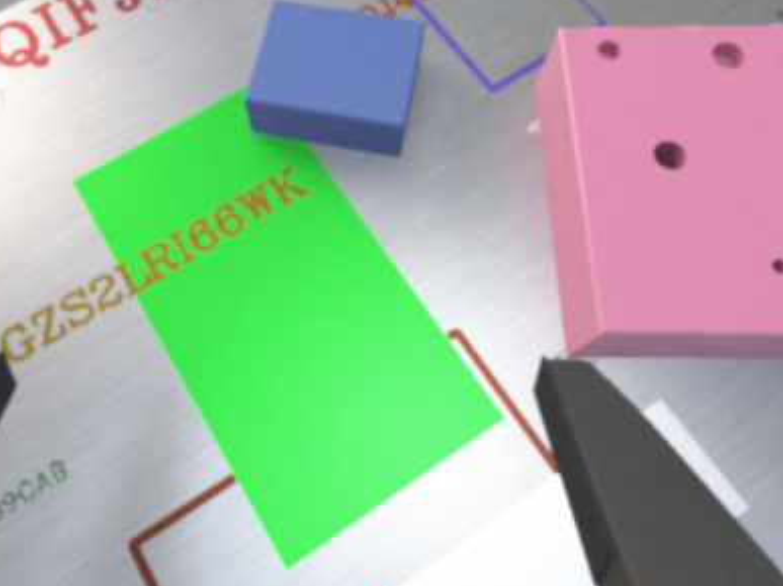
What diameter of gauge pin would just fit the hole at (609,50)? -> 0.7 cm
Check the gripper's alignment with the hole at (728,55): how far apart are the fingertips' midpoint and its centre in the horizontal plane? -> 16.7 cm
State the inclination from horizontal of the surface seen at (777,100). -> 0 deg
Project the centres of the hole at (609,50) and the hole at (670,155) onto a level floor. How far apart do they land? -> 3.9 cm
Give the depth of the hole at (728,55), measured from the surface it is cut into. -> 0.6 cm
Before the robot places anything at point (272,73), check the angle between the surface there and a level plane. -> 0 deg
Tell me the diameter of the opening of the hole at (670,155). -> 0.9 cm
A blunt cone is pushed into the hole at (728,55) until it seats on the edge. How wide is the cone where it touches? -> 1.0 cm
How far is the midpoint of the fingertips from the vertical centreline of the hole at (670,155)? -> 12.8 cm
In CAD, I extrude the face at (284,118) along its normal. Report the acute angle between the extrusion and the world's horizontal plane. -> 1 deg
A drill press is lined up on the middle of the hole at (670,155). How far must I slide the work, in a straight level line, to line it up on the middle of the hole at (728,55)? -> 4.1 cm
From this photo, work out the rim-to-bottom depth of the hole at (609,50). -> 0.6 cm
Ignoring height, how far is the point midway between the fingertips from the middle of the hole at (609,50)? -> 14.3 cm
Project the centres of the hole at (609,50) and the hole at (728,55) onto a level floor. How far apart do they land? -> 3.6 cm
